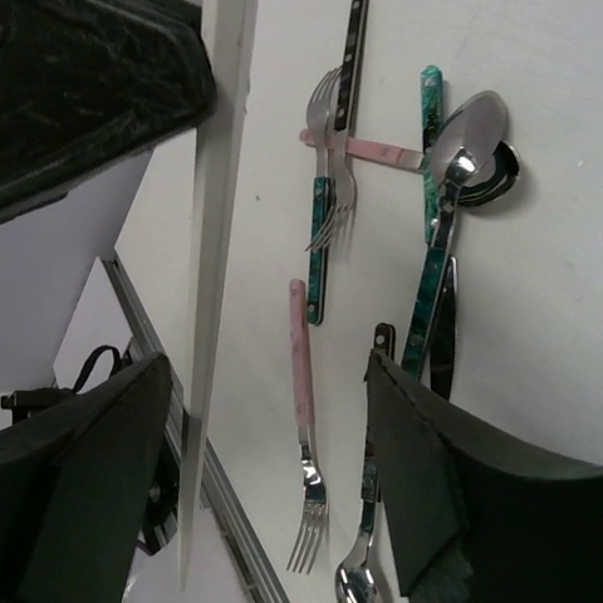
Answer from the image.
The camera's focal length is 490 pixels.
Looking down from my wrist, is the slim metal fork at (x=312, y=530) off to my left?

No

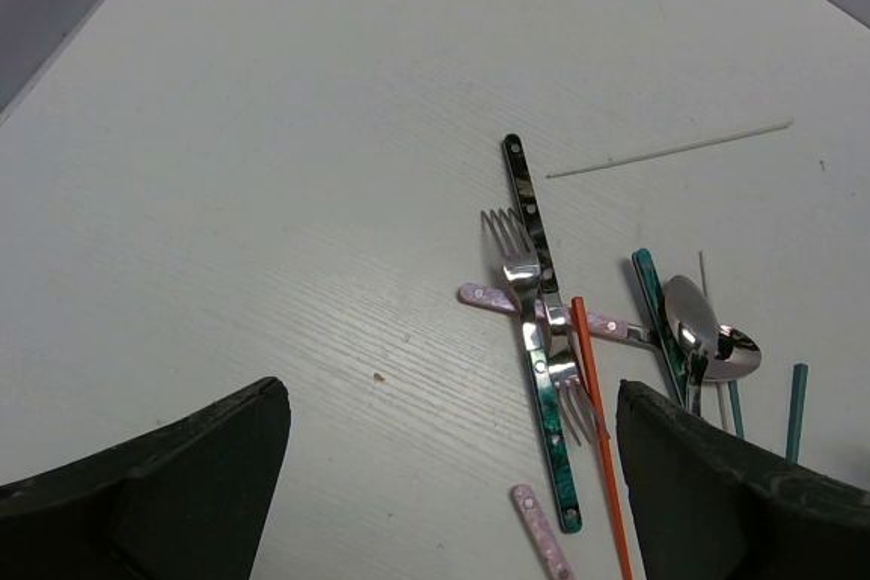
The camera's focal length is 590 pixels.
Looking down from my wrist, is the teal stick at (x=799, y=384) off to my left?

No

